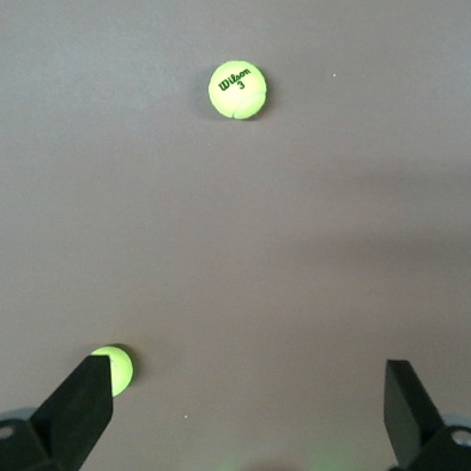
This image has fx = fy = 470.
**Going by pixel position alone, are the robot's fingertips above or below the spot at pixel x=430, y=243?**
Below

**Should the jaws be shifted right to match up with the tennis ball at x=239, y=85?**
No

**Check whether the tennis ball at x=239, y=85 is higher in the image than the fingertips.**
Yes

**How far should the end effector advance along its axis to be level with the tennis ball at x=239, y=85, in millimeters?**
386mm

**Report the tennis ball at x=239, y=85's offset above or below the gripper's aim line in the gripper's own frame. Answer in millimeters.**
Up 172mm

